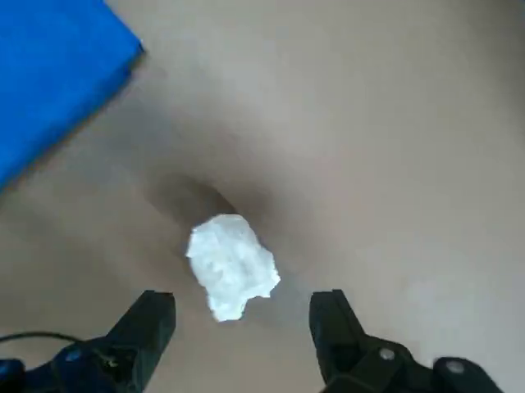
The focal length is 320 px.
the used tissue depth	260 mm.
the used tissue width estimate	62 mm.
